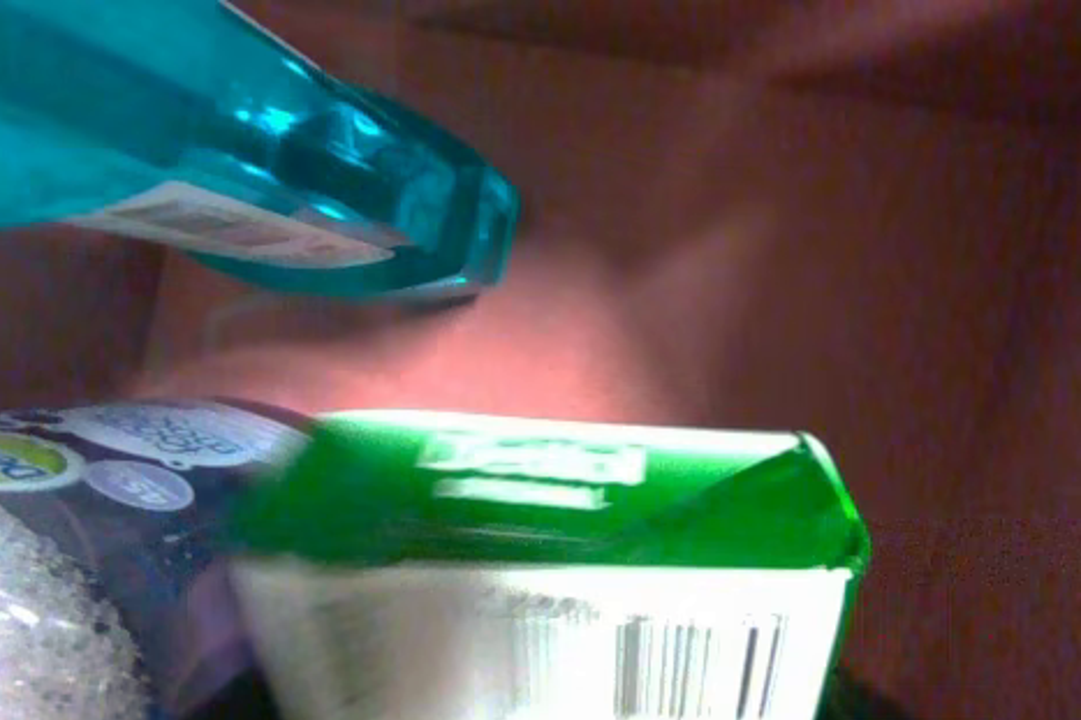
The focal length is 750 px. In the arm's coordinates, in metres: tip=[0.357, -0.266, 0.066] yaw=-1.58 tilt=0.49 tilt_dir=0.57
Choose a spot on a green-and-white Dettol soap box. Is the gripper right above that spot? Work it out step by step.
Green-and-white Dettol soap box: at (552, 593)
Going straight down, the gripper lands at: (544, 684)
Gap right in the image ≈ 0.009 m
Gap up in the image ≈ 0.020 m
Image right, in the arm's axes = (cos(yaw), sin(yaw)) = (cos(-1.58), sin(-1.58)) = (-0.009, -1.000)
Image up, in the arm's axes = (-sin(yaw), cos(yaw)) = (1.000, -0.009)
Move = gap right × image right + gap up × image up = 0.009 × (-0.009, -1.000) + 0.020 × (1.000, -0.009) = (0.020, -0.009) m
New position = tip + move = (0.357, -0.266) + (0.020, -0.009) = (0.377, -0.275) m
Length of the move = √(0.020² + (-0.009)²) = 0.022 m
Lined up (within 0.02 m)? 0.022 ≥ 0.02, so no
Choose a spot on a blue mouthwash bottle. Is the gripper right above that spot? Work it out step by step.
Blue mouthwash bottle: at (123, 116)
Going straight down, the gripper lands at: (544, 684)
Gap right in the image ≈ -0.031 m
Gap up in the image ≈ 0.063 m
Image right, in the arm's axes = (cos(yaw), sin(yaw)) = (cos(-1.58), sin(-1.58)) = (-0.009, -1.000)
Image up, in the arm's axes = (-sin(yaw), cos(yaw)) = (1.000, -0.009)
Move = gap right × image right + gap up × image up = -0.031 × (-0.009, -1.000) + 0.063 × (1.000, -0.009) = (0.063, 0.030) m
New position = tip + move = (0.357, -0.266) + (0.063, 0.030) = (0.420, -0.236) m
Length of the move = √(0.063² + 0.030²) = 0.070 m
Lined up (within 0.02 m)? 0.070 ≥ 0.02, so no
